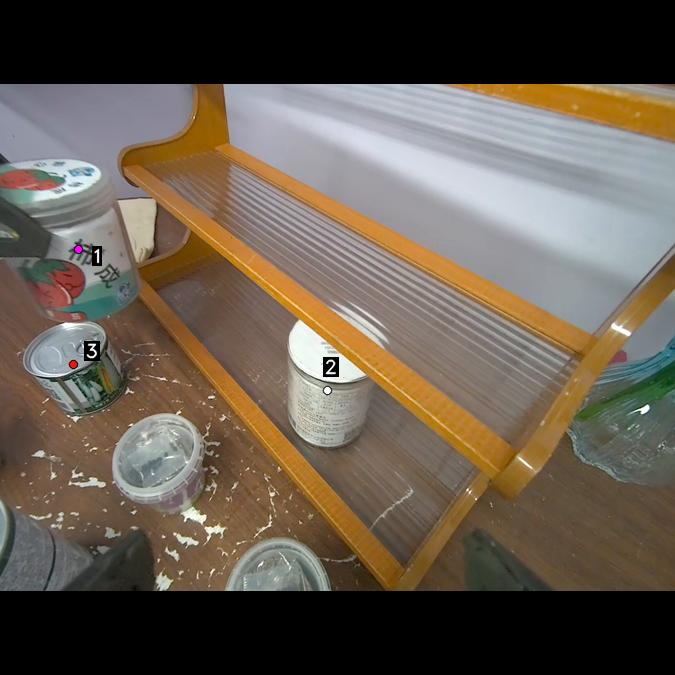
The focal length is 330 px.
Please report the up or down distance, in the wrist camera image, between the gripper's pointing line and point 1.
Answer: Seen from the wrist camera, point 1 sits off the gripper axis vertically, at 5.6cm up.
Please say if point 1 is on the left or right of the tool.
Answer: From the hand's current position, point 1 is to the left.
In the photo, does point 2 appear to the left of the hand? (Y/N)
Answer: N
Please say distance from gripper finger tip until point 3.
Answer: Measured at the fingertips, my distance to point 3 is 32.9cm.
